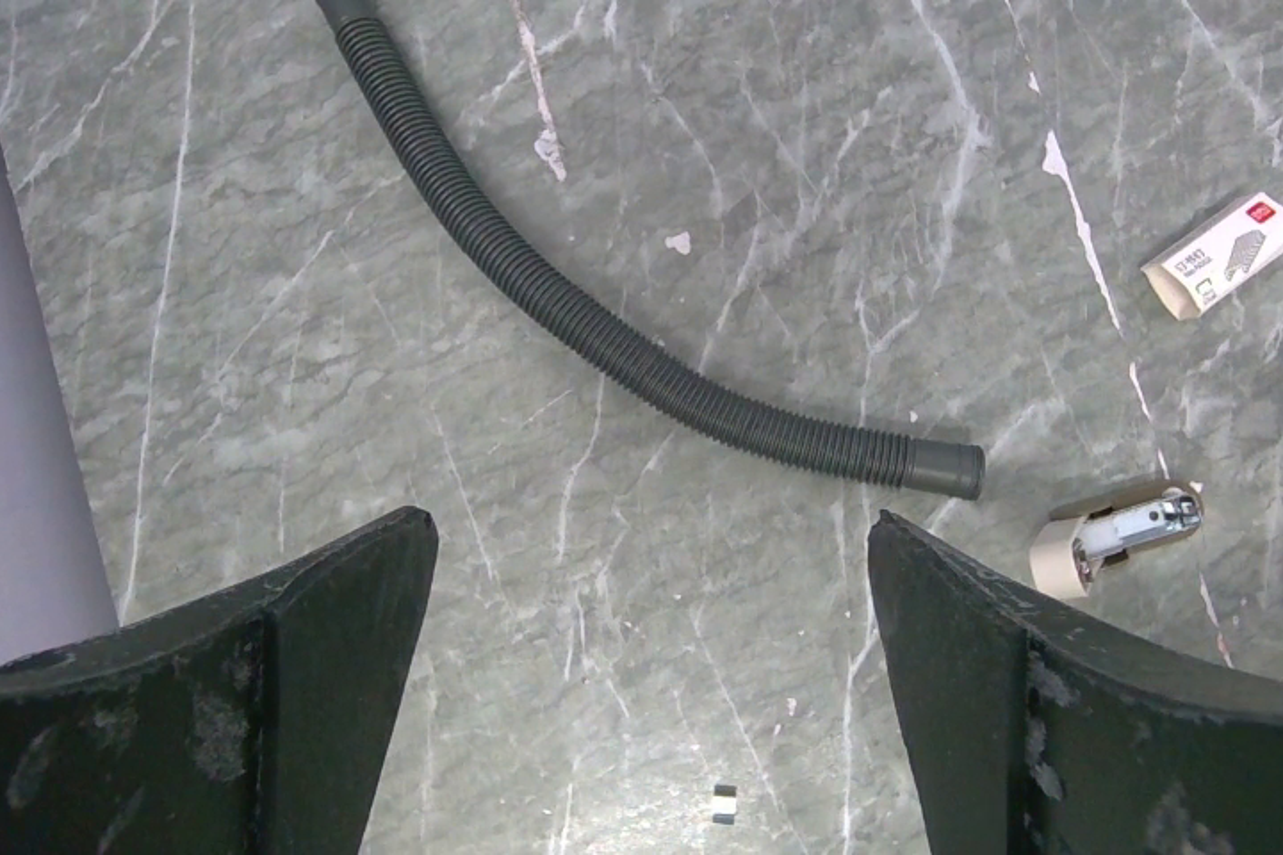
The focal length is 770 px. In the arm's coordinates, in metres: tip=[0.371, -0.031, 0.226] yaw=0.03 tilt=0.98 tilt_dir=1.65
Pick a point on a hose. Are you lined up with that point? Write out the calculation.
Hose: pixel (866, 455)
Where the gripper would land, going straight down: (702, 510)
Gap right in the picture ≈ 0.073 m
Gap up in the picture ≈ 0.024 m
Picture right, in the arm's axes = (cos(yaw), sin(yaw)) = (cos(0.03), sin(0.03)) = (1.000, 0.030)
Picture up, in the arm's axes = (-sin(yaw), cos(yaw)) = (-0.030, 1.000)
Move = gap right * picture right + gap up * picture up = 0.073 * (1.000, 0.030) + 0.024 * (-0.030, 1.000) = (0.072, 0.026) m
Goal = tip + move = (0.371, -0.031) + (0.072, 0.026) = (0.443, -0.005) m
Length of the move = sqrt(0.072^2 + 0.026^2) = 0.077 m
Lined up (within 0.02 m)? 0.077 >= 0.02, so no
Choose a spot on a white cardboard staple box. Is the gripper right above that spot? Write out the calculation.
White cardboard staple box: pixel (1201, 268)
Where the gripper would land, going straight down: (702, 510)
Gap right in the picture ≈ 0.216 m
Gap up in the picture ≈ 0.105 m
Picture right, in the arm's axes = (cos(yaw), sin(yaw)) = (cos(0.03), sin(0.03)) = (1.000, 0.030)
Picture up, in the arm's axes = (-sin(yaw), cos(yaw)) = (-0.030, 1.000)
Move = gap right * picture right + gap up * picture up = 0.216 * (1.000, 0.030) + 0.105 * (-0.030, 1.000) = (0.213, 0.111) m
Goal = tip + move = (0.371, -0.031) + (0.213, 0.111) = (0.584, 0.080) m
Length of the move = sqrt(0.213^2 + 0.111^2) = 0.240 m
Lined up (within 0.02 m)? 0.240 >= 0.02, so no
